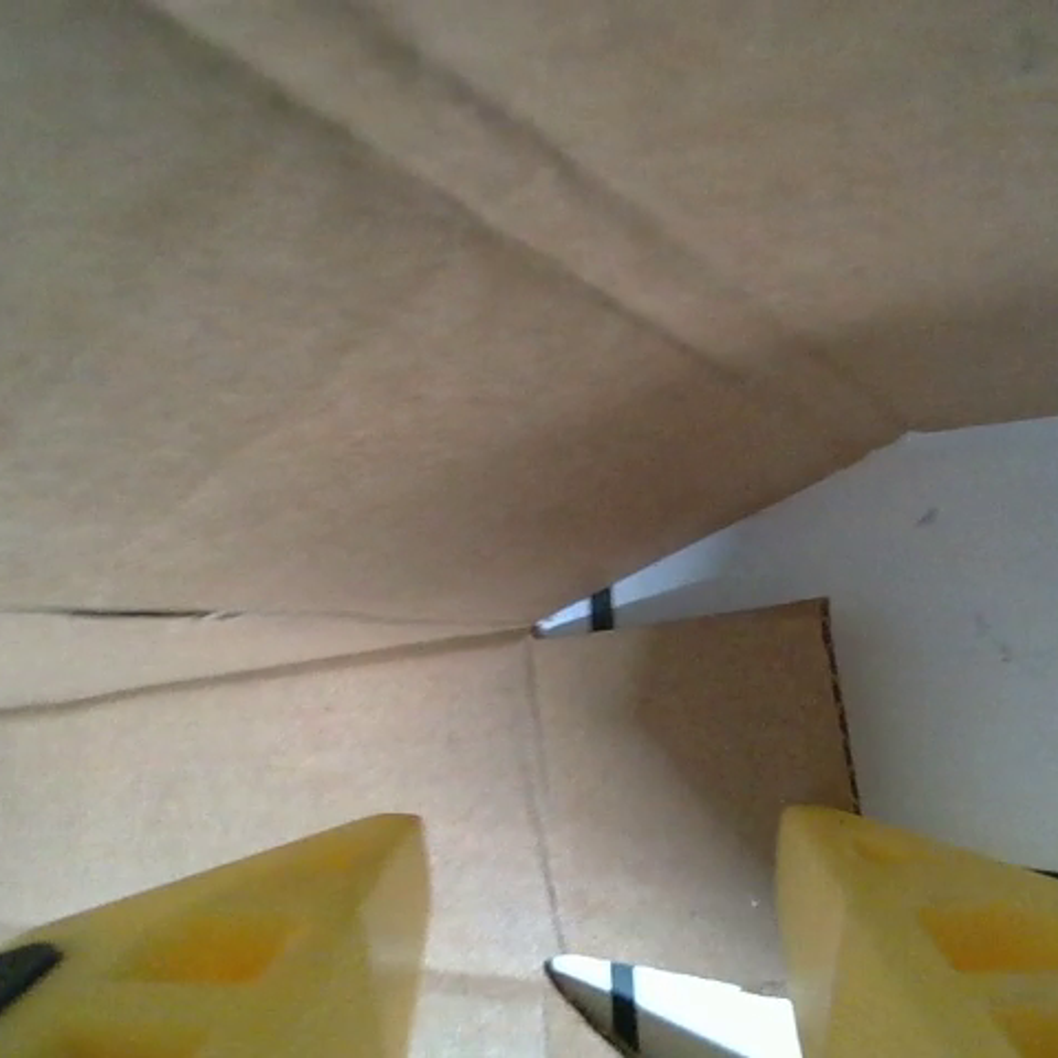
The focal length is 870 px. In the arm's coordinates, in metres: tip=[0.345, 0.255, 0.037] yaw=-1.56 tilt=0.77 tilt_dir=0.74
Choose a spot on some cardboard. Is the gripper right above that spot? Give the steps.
Cardboard: at (18, 816)
Going straight down, the gripper lands at: (702, 814)
Offset right in the picture ~ -0.177 m
Offset up in the picture ~ -0.020 m
Picture right, in the arm's axes = (cos(yaw), sin(yaw)) = (cos(-1.56), sin(-1.56)) = (0.011, -1.000)
Picture up, in the arm's axes = (-sin(yaw), cos(yaw)) = (1.000, 0.011)
Move = offset right * picture right + offset up * picture up = -0.177 * (0.011, -1.000) + (-0.020) * (1.000, 0.011) = (-0.022, 0.177) m
New position = tip + move = (0.345, 0.255) + (-0.022, 0.177) = (0.323, 0.432) m
Length of the move = sqrt((-0.022)**2 + 0.177**2) = 0.178 m
Lined up (within 0.02 m)? 0.178 >= 0.02, so no
